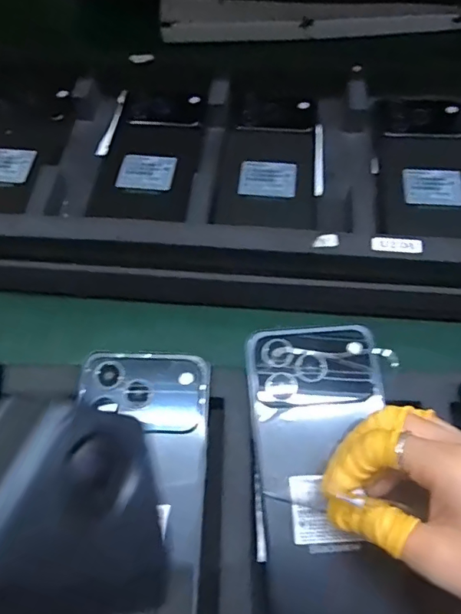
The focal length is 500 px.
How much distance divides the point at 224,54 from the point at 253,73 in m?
0.04

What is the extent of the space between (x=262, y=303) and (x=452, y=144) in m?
0.20

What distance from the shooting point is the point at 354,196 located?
1.282ft

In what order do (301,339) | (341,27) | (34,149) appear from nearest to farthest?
(301,339) → (34,149) → (341,27)

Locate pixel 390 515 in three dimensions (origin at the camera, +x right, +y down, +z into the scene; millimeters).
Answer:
(73, 96, 222)

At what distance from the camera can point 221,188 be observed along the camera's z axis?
39.1 centimetres

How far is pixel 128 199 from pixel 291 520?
0.26 m

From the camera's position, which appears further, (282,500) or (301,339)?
(301,339)

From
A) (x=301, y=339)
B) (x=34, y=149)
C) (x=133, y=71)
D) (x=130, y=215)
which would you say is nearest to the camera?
(x=301, y=339)

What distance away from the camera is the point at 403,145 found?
0.42 meters

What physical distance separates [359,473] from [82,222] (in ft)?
0.83

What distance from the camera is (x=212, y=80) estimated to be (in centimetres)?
44.0

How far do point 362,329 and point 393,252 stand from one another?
0.07 meters

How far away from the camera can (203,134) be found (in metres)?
0.42

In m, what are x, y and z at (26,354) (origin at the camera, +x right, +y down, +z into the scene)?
(-0.172, 0.041, 0.414)

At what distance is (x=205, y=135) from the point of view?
42.5 cm

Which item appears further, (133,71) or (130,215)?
(133,71)

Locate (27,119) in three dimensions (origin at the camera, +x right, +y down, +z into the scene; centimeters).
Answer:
(-17.2, -15.7, 43.2)

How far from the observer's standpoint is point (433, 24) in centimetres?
57.2

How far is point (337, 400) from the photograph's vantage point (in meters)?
0.28

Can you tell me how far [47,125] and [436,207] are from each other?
0.32m

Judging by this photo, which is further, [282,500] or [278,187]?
[278,187]

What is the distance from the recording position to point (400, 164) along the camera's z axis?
40.9 centimetres
